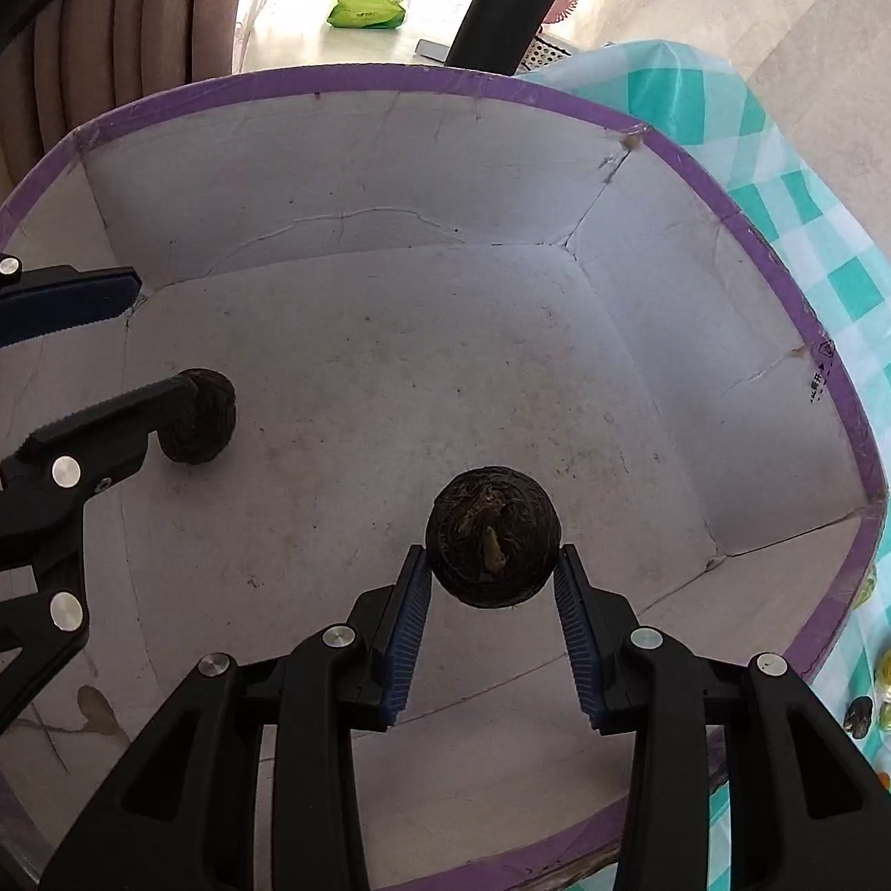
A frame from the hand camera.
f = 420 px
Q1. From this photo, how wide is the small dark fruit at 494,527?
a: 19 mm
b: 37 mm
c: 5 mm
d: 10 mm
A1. b

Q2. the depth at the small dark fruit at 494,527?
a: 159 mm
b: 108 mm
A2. b

